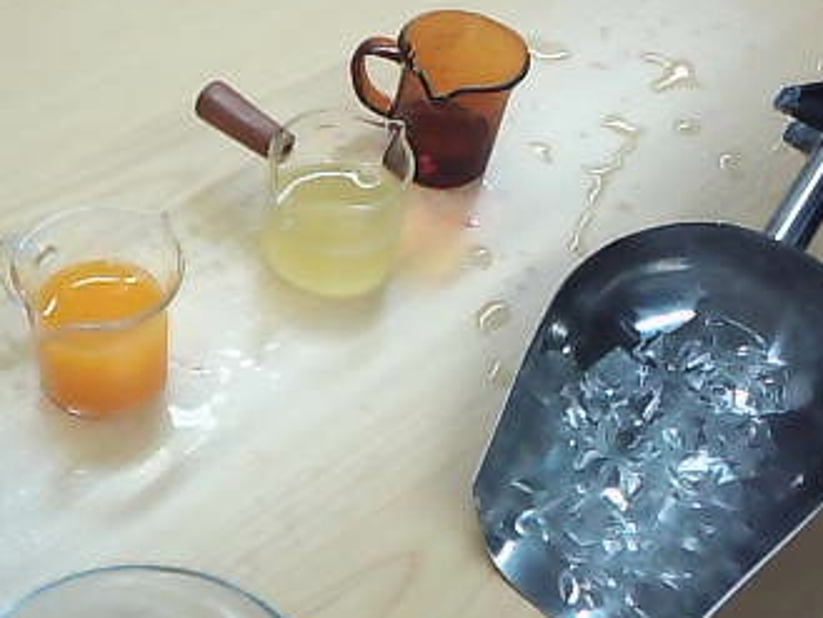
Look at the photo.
Query: In a Ken Burns effect going from the handle at pixel 226,108 to the scoop at pixel 666,278, does the view drift right or left?
Result: right
Query: Using screen coordinates where y increases downward, is the dy needed to move a cursor from the handle at pixel 226,108 to the scoop at pixel 666,278 positive or negative?
Result: positive
Query: If the arm on the image's left takes whichever of the two is further left, which does it take, the handle at pixel 226,108 or the scoop at pixel 666,278?
Result: the handle
